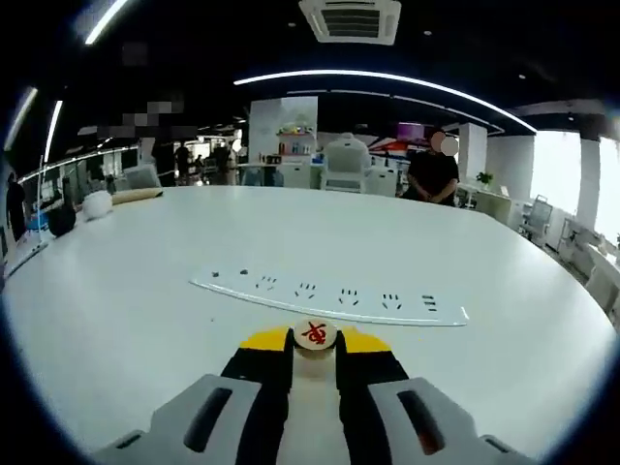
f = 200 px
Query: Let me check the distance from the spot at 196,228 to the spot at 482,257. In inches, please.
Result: 20.8 in
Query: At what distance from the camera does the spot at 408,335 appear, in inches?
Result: 5.6 in
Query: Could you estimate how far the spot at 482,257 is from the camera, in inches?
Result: 10.6 in
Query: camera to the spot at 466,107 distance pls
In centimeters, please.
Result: 325.4 cm
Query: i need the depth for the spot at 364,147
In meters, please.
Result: 2.120 m
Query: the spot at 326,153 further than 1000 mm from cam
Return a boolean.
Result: true
